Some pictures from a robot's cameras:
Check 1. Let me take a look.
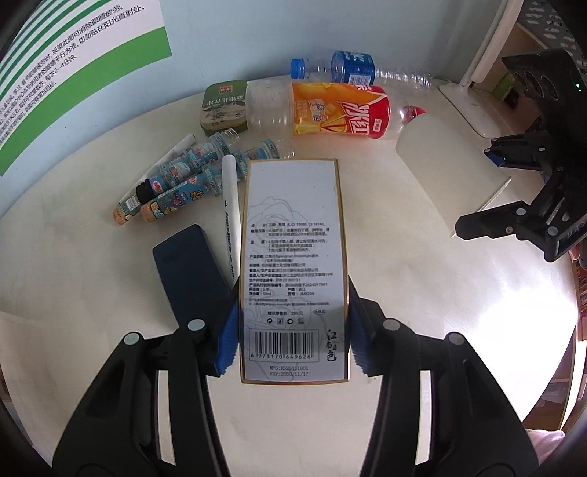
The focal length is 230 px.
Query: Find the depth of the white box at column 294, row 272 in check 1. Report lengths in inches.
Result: Depth: 3.9 inches.
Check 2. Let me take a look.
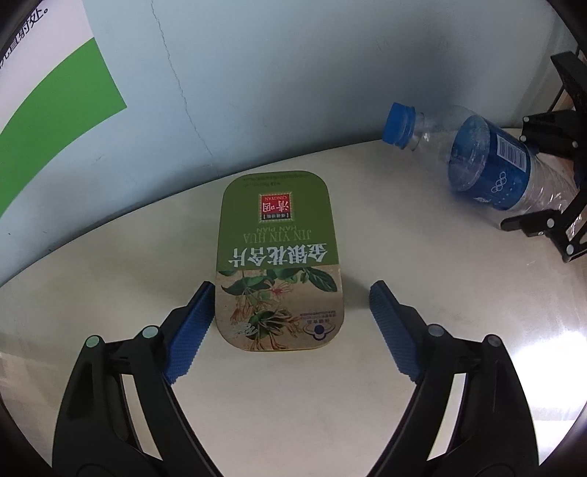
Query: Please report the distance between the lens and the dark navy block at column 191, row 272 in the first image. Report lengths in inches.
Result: Maybe 7.3 inches.
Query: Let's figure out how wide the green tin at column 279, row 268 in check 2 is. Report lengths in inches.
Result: Something like 2.4 inches.
